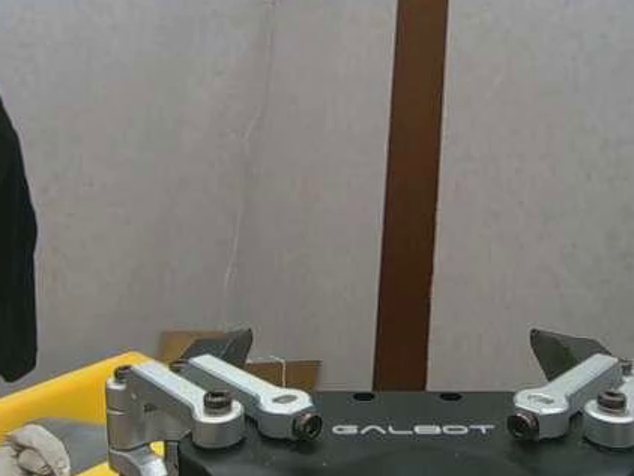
Give the depth of the spot at (286, 134) relative to the camera. Answer in a sentence.

From the look of it, the spot at (286, 134) is 2.33 m from the camera.

Check whether the spot at (526, 185) lies at a greater depth than the spot at (287, 269).

no

What distance is the spot at (132, 83) from the camera at? Answer in a sentence.

The spot at (132, 83) appears at a camera distance of 2.22 m.

depth from camera for the spot at (496, 274)
Answer in a sentence.

Measured from the camera, the spot at (496, 274) is 1.45 m away.

If you stretched a string from the spot at (287, 269) straight to the spot at (526, 185), how long would it be? Answer in a sentence.

As the crow flies, the spot at (287, 269) to the spot at (526, 185) is 1.06 m.

Let me know whether the spot at (74, 224) is farther from the camera than 0.96 m.

yes

